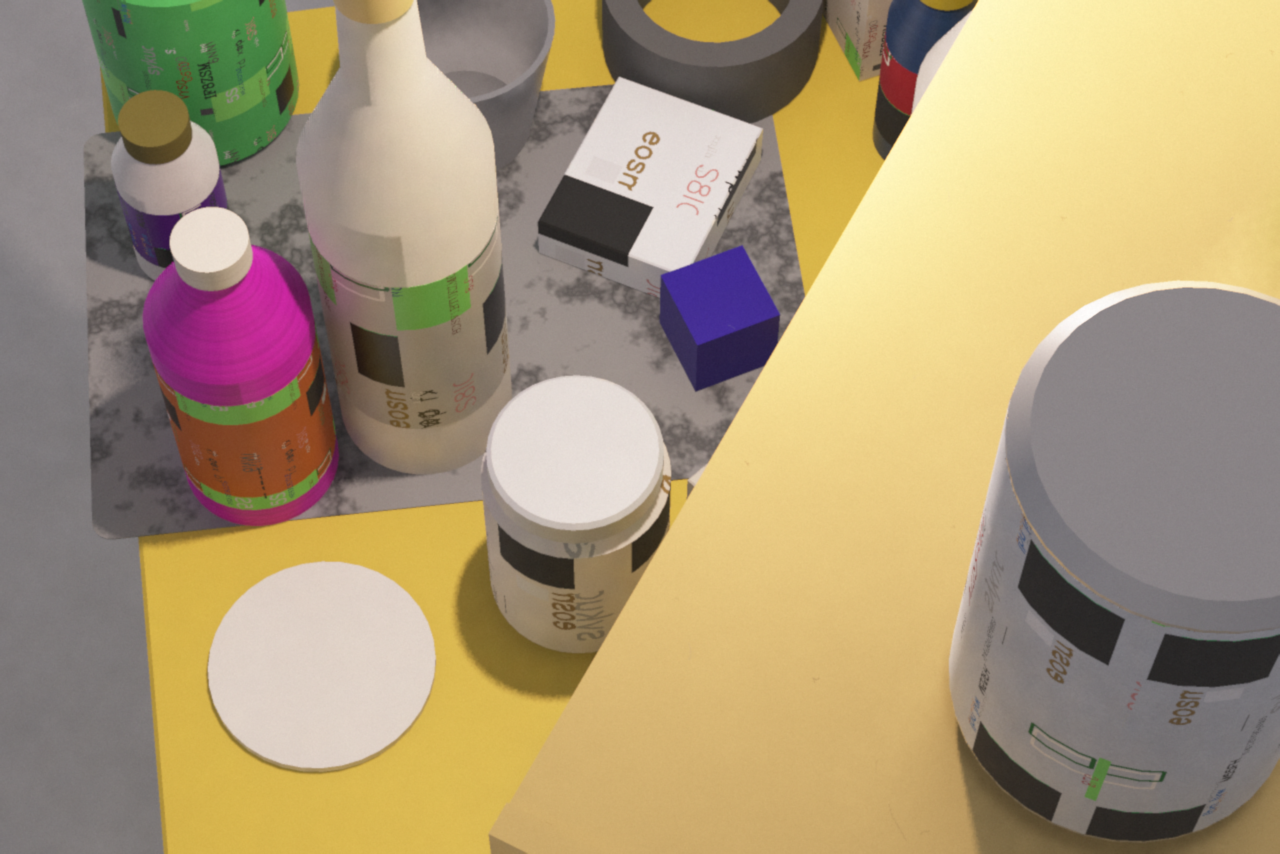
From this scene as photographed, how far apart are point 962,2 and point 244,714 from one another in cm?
43.0

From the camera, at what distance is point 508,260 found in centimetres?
123.4

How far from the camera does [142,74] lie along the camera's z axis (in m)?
1.196

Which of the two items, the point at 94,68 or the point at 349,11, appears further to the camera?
the point at 94,68

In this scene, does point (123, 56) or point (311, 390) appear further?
point (123, 56)

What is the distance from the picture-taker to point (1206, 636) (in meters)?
0.479

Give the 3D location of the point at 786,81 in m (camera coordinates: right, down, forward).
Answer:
(0.068, -0.161, 1.261)

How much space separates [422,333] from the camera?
42.48 inches

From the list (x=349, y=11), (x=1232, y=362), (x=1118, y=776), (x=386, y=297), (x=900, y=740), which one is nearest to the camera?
(x=1232, y=362)

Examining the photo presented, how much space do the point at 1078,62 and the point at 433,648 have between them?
53.3 centimetres

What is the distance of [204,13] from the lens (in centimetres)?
116.0

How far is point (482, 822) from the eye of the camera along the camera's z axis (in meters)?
1.099

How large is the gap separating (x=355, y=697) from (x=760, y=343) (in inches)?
9.31

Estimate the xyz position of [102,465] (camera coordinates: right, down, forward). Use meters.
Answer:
(-0.235, 0.017, 1.180)

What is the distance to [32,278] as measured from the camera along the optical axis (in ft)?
6.674

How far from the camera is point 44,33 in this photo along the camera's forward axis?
2.150 m

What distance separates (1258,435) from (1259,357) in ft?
0.055
